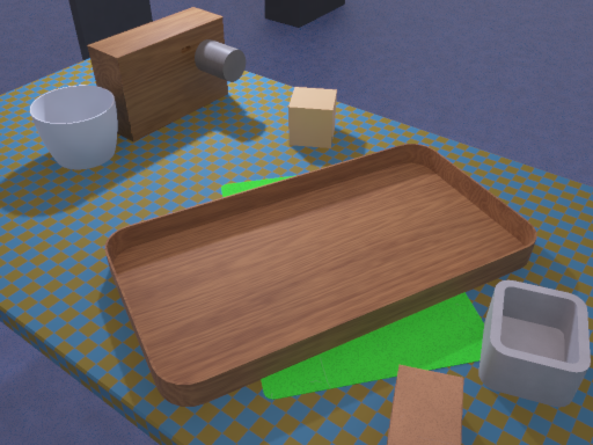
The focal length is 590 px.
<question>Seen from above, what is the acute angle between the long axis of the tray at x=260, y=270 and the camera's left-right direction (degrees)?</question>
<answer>28</answer>
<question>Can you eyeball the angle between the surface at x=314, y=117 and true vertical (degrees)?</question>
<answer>0</answer>
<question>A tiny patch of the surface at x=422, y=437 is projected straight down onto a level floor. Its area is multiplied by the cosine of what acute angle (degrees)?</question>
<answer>0</answer>
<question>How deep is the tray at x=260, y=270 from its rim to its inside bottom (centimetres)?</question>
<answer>2.7</answer>
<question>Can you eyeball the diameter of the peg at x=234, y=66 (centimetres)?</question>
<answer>4.3</answer>
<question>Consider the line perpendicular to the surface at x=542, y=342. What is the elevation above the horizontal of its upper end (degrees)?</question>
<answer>90</answer>
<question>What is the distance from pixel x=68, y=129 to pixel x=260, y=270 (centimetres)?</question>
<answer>28.3</answer>
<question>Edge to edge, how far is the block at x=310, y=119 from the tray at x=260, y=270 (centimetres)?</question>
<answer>7.1</answer>
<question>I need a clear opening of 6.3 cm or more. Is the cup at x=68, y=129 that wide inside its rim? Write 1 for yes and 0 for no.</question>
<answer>1</answer>
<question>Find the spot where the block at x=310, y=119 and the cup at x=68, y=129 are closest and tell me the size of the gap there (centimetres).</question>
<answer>20.8</answer>
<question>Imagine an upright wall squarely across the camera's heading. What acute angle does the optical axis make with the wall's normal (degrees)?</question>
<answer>39</answer>
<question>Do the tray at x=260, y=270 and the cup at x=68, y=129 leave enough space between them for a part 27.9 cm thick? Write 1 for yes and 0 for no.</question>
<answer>0</answer>
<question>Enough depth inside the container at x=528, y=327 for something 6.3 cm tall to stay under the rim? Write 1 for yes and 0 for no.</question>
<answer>0</answer>
